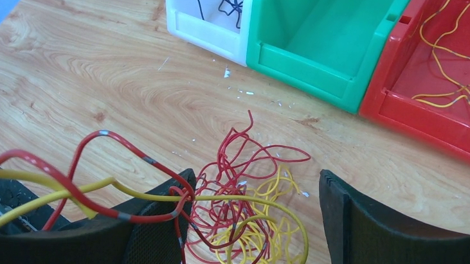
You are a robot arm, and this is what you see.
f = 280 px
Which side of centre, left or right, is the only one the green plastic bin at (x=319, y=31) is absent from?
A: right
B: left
B
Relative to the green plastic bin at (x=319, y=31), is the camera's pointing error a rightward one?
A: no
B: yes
A
